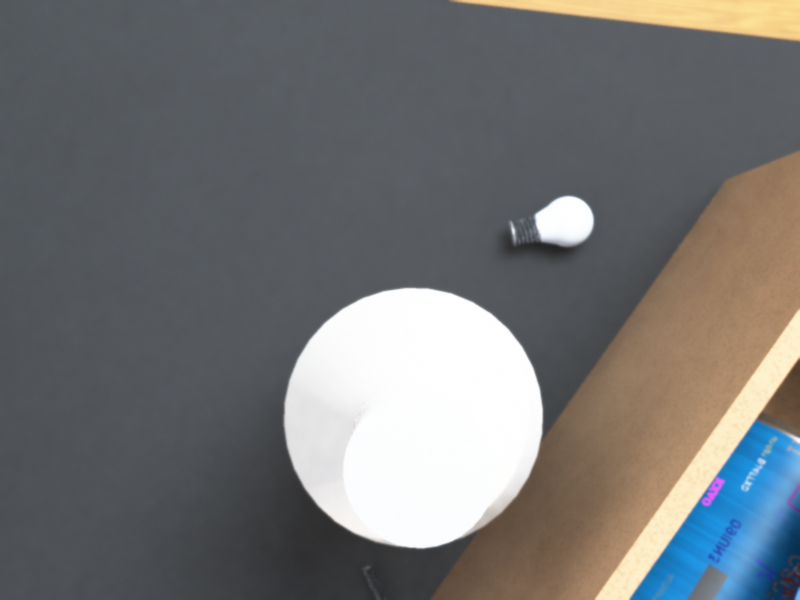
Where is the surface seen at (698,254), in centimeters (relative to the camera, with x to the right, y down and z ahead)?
(12.2, -1.9, 48.3)

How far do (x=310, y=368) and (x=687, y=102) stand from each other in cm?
27.5

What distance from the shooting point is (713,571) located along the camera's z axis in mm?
428

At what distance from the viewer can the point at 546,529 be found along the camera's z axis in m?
0.415

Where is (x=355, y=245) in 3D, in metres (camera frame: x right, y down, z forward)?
(-0.020, -0.025, 0.534)

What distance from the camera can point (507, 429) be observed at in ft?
1.042

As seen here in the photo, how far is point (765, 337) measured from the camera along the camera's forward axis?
0.325 meters

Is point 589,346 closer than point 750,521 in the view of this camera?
No

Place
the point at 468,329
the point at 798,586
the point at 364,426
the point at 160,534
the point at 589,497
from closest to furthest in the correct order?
1. the point at 364,426
2. the point at 468,329
3. the point at 589,497
4. the point at 798,586
5. the point at 160,534

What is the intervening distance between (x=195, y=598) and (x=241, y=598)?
21 mm

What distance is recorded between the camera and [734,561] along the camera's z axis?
42.8 cm

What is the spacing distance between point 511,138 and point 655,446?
0.707 ft

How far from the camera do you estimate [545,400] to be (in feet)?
1.750

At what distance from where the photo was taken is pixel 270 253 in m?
0.534

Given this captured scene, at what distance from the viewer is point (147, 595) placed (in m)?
0.533

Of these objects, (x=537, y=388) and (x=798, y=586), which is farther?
(x=798, y=586)

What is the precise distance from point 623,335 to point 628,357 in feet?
0.137
